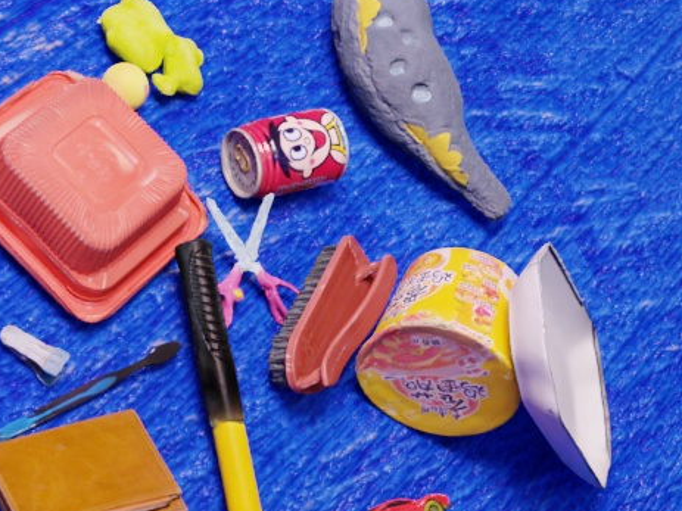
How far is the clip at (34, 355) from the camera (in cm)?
104.4
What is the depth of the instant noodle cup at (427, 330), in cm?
114.0
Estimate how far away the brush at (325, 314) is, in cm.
112.3
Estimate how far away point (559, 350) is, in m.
1.128
